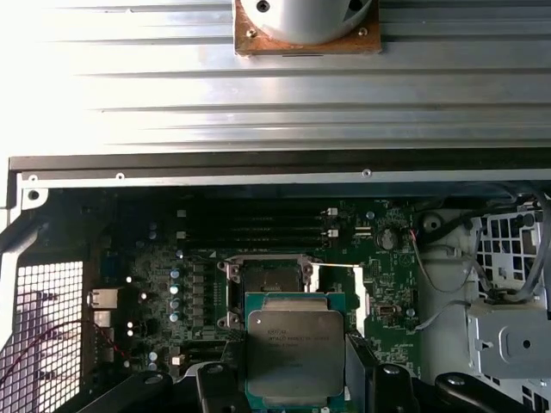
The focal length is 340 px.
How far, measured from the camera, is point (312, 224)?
333 mm

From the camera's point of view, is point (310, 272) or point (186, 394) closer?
point (186, 394)

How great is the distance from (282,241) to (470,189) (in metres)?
0.173

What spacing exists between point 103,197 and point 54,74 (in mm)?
198

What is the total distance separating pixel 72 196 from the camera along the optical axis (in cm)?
23.7

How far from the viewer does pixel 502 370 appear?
244mm

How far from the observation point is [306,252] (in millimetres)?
333

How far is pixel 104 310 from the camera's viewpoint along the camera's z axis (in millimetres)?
305

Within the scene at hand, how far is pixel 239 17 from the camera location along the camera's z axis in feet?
1.209

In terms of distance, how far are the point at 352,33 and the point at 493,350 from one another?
1.072 feet

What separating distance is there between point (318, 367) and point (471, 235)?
268mm

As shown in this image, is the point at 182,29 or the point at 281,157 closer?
the point at 281,157

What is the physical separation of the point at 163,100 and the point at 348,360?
32.7 centimetres

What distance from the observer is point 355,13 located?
346 millimetres

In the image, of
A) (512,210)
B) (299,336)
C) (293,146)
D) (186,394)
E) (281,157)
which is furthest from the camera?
(293,146)

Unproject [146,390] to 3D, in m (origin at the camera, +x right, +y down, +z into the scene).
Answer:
(-0.038, 0.053, 0.099)

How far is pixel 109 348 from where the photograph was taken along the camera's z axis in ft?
1.025

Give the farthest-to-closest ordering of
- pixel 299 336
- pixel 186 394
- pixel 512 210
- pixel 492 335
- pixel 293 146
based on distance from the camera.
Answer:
1. pixel 293 146
2. pixel 512 210
3. pixel 492 335
4. pixel 299 336
5. pixel 186 394

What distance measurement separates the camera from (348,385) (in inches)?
5.58

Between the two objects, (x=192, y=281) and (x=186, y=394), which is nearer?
(x=186, y=394)

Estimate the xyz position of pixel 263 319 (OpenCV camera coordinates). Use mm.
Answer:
(-5, 49, 153)

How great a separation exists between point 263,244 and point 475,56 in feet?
1.027

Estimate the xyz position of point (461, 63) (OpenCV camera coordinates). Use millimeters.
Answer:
(204, -163, 372)
